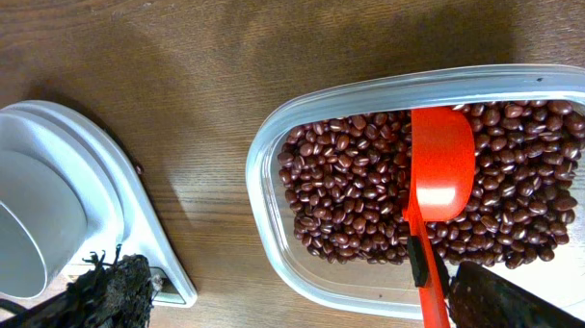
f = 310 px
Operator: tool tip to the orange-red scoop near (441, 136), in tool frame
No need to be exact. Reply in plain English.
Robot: Approximately 2 inches to the right, 1 inch up and 2 inches forward.
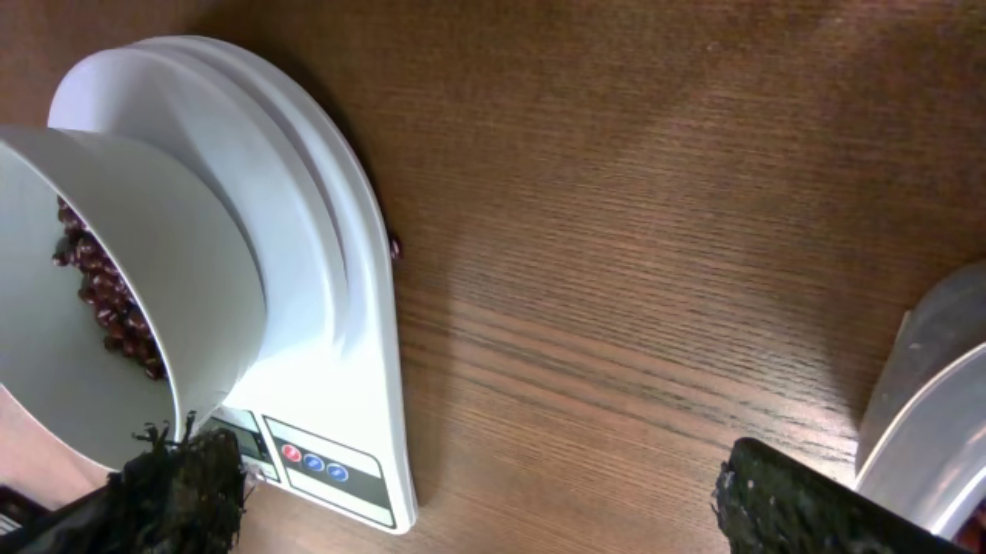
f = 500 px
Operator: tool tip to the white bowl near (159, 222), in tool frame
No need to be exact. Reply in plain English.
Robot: Approximately 4 inches to the left, 1 inch up and 2 inches forward.
